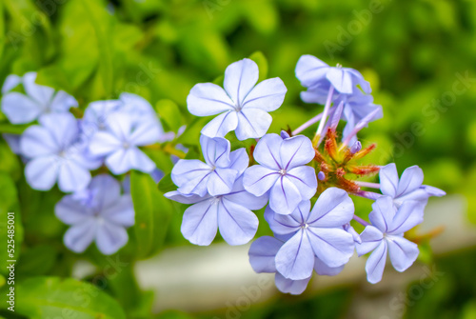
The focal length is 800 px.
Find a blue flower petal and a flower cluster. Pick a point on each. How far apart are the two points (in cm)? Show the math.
Blue flower petal: pixel (296, 257), depth: about 24.7 cm
Flower cluster: pixel (297, 177), depth: about 24.6 cm
Difference in the image plane: about 2.5 cm
Depth difference = 24.7 - 24.6 = 0.1 cm
Straight-line distance = sqrt(difference in the image plane^2 + depth difference^2) = sqrt(2.5^2 + 0.1^2) = 2.5 cm
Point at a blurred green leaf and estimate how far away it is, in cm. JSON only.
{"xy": [148, 214], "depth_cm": 29.4}
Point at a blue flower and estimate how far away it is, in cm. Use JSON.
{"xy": [220, 215], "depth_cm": 25.2}
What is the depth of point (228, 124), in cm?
25.1
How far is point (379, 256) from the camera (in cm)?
25.4
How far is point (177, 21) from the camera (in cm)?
42.9
